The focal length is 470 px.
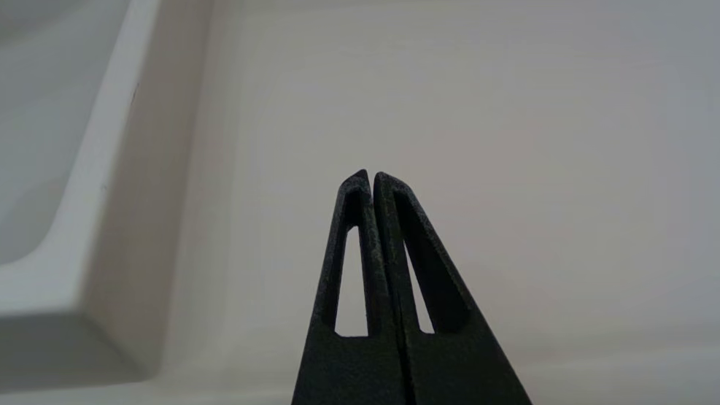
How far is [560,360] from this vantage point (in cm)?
19.3

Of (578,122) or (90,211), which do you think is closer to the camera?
(90,211)

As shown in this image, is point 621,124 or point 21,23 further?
point 21,23

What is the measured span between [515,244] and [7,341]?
0.210 meters

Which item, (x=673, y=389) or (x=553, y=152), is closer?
(x=673, y=389)

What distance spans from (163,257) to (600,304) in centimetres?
19.6

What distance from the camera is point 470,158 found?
255mm

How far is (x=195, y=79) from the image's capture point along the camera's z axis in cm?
28.4

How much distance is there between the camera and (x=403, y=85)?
290mm

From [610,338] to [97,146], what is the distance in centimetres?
22.4

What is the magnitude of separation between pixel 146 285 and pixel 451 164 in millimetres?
161

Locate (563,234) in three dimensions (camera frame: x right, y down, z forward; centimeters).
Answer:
(9.7, 1.5, 22.7)

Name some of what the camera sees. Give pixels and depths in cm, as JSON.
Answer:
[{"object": "counter", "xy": [492, 126], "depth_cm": 26.8}]

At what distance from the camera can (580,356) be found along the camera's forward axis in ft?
0.636

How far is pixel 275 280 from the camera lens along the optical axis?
218mm

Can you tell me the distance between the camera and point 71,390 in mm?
193

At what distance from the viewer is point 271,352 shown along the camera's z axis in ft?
0.652

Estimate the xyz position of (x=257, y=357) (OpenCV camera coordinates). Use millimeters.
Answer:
(-44, 66, 198)
